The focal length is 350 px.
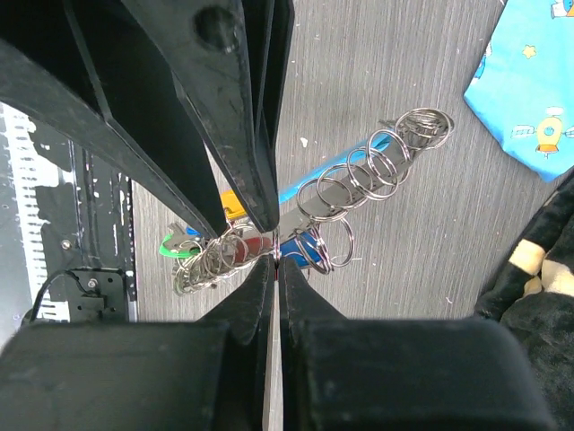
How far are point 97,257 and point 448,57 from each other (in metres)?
0.456

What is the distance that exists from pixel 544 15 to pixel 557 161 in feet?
0.472

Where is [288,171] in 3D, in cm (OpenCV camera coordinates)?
(0.7, -5.4, 39.8)

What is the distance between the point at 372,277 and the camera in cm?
43.7

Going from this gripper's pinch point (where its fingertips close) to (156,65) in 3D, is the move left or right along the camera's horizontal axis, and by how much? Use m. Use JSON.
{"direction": "left", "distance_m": 0.036}

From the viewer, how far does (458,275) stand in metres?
0.438

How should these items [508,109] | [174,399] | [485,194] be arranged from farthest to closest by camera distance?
[485,194]
[508,109]
[174,399]

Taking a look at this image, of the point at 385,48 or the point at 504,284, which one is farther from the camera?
the point at 504,284

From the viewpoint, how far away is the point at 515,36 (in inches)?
13.75

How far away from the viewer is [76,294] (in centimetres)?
43.2

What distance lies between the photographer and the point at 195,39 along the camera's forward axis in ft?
0.216

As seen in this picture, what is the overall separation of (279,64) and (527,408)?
0.115 meters

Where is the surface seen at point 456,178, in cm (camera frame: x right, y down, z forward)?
(20.1, -4.7, 40.3)

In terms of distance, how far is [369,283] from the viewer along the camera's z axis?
1.442ft

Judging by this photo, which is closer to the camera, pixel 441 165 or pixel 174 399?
pixel 174 399

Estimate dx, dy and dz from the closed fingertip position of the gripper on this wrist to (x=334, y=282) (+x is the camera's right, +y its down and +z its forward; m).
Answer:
(0.067, 0.060, 0.289)

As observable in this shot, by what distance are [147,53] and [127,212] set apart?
34.0cm

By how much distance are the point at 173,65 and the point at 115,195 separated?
37.2cm

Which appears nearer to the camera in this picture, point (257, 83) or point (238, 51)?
point (238, 51)

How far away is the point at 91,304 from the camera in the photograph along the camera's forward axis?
435mm

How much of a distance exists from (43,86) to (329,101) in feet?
1.102

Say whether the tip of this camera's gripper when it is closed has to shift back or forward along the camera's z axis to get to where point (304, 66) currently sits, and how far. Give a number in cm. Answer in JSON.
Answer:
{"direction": "forward", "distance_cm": 21.7}

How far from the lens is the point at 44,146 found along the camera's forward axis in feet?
1.255

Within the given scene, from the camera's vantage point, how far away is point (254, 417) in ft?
0.222

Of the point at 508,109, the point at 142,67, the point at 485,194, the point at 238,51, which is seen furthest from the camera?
the point at 485,194

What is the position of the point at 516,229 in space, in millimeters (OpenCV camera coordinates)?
(283, 12, 422)

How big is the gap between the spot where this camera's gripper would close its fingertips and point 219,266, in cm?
3.5
